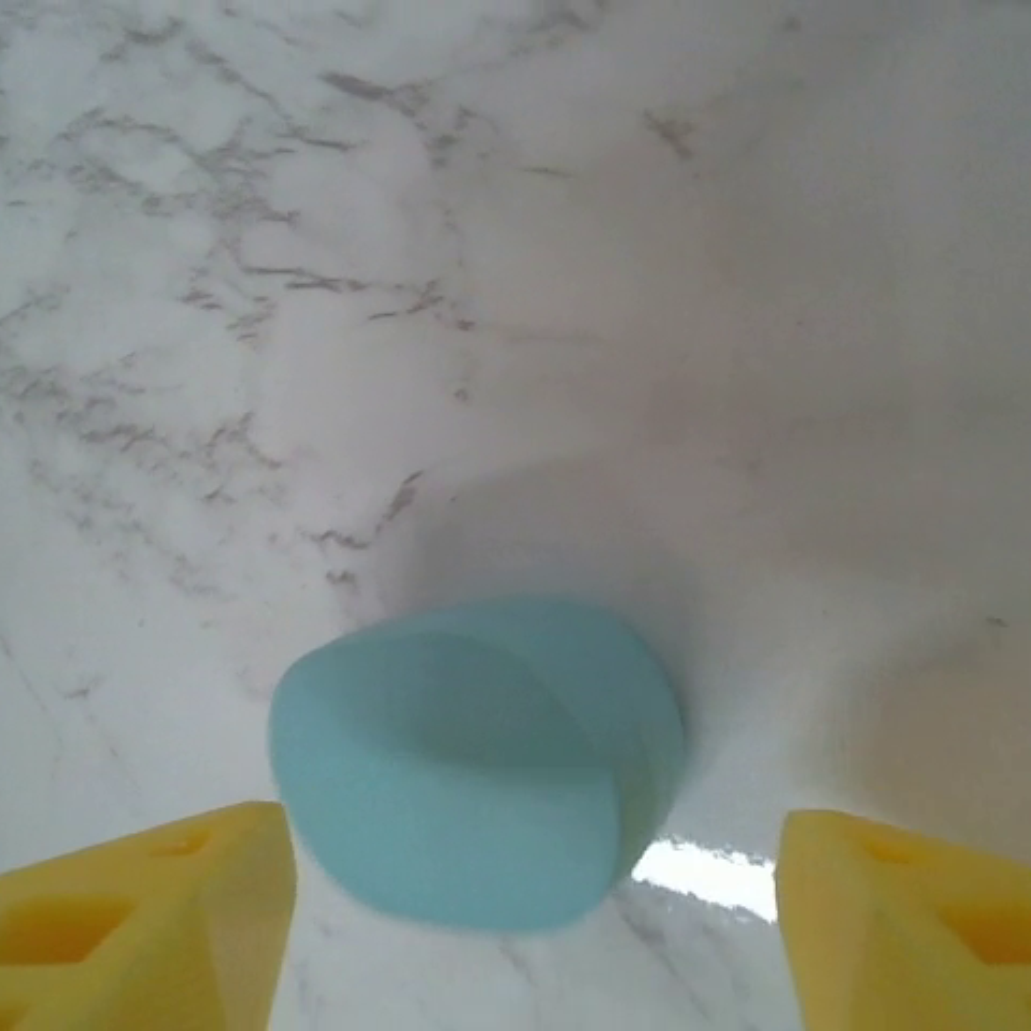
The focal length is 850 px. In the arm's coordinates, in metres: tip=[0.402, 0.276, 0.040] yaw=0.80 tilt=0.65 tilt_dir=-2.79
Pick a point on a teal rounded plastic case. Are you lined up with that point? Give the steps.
Teal rounded plastic case: pixel (467, 763)
Spot straight below the gripper: (546, 834)
Error right in the image: about -0.010 m
Error up in the image: about 0.006 m
Image right, in the arm's axes = (cos(yaw), sin(yaw)) = (cos(0.80), sin(0.80)) = (0.697, 0.717)
Image up, in the arm's axes = (-sin(yaw), cos(yaw)) = (-0.717, 0.697)
Move = error right * image right + error up * image up = -0.010 * (0.697, 0.717) + 0.006 * (-0.717, 0.697) = (-0.011, -0.003) m
Goal = tip + move = (0.402, 0.276) + (-0.011, -0.003) = (0.391, 0.273) m
Length of the move = sqrt((-0.011)^2 + (-0.003)^2) = 0.011 m
Lined up (within 0.02 m)? 0.011 < 0.02, so yes
